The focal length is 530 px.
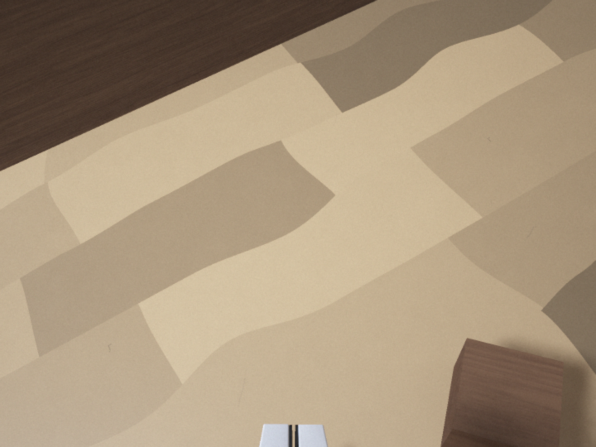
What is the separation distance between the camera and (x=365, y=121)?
0.352 metres

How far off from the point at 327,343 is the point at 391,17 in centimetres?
26.8

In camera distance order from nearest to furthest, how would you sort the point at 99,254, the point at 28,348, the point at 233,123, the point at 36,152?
the point at 28,348 → the point at 99,254 → the point at 233,123 → the point at 36,152

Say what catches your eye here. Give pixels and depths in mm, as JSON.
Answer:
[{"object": "cube", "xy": [503, 399], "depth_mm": 209}]

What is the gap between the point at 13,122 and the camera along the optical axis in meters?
1.316

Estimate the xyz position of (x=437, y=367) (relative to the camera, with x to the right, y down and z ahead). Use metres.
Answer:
(0.068, 0.071, 0.257)

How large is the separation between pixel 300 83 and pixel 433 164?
0.117 m

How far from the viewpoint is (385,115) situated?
353 millimetres

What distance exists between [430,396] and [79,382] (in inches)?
6.98

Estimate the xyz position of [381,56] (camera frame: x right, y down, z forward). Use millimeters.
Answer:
(61, -122, 385)

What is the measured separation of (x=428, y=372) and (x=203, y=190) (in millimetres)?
173

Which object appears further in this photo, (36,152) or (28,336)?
(36,152)

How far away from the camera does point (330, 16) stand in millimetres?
1423

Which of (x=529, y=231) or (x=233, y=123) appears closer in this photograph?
(x=529, y=231)

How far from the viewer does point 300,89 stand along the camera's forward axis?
0.375 meters

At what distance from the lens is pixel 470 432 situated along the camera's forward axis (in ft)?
0.668

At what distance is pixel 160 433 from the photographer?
0.830 feet

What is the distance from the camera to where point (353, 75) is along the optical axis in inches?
14.85
